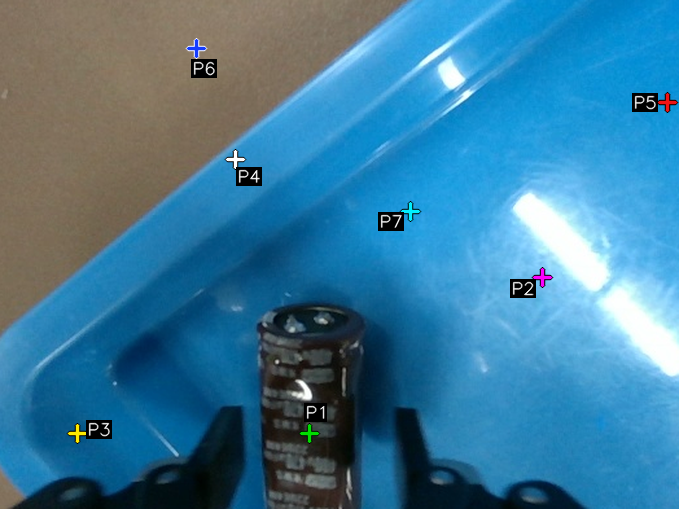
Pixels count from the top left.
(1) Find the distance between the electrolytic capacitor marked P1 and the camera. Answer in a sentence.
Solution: The distance between the lens and the electrolytic capacitor marked P1 is 0.132 m.
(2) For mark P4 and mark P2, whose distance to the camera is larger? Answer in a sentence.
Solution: Depth comparison of mark P4 and mark P2: the farther is mark P2.
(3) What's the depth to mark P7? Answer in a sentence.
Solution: The range from the camera to mark P7 is 0.143 m.
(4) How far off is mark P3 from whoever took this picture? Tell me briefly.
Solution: Mark P3 appears at a camera distance of 0.148 m.
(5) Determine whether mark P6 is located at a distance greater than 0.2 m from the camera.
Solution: No
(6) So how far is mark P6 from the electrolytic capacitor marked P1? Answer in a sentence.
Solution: The direct distance between mark P6 and the electrolytic capacitor marked P1 works out to 0.109 m.
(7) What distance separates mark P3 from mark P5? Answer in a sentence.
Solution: A string stretched from mark P3 to mark P5 would measure 0.191 m.
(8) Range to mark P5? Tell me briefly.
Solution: Measured from the camera, mark P5 is 0.132 m away.
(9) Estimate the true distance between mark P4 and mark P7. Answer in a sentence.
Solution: In the real scene, mark P4 and mark P7 are separated by 0.053 m, point to point.
